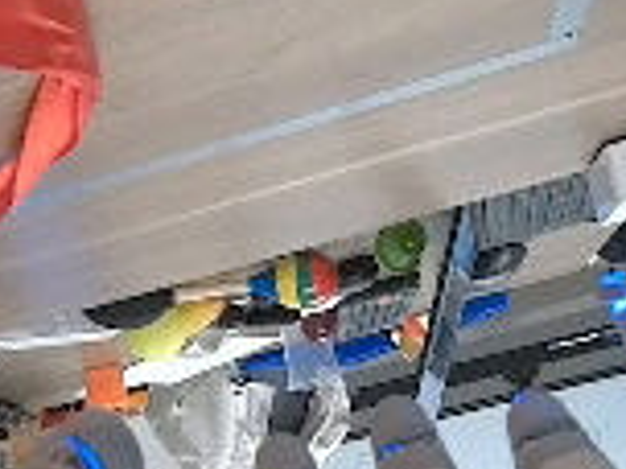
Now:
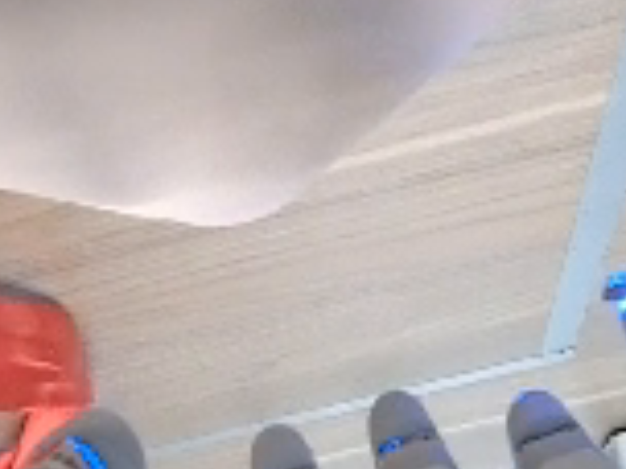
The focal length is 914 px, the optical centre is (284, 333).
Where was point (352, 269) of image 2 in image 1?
out of view
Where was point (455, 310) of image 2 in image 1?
out of view
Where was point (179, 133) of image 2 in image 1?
out of view
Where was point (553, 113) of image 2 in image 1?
out of view
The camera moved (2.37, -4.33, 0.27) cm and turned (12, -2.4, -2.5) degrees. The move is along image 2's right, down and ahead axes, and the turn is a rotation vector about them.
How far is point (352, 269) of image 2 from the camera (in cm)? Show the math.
Same point in image 1: out of view, so can't triangulate
Depth by eye: about 35.7 cm
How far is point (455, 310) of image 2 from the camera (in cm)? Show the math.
Same point in image 1: out of view, so can't triangulate
Depth by eye: about 41.4 cm
